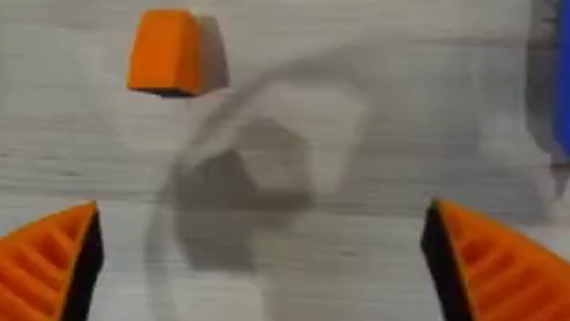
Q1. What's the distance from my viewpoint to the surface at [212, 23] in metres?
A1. 0.359 m

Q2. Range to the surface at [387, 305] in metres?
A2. 0.367 m

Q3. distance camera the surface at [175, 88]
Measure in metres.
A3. 0.283 m

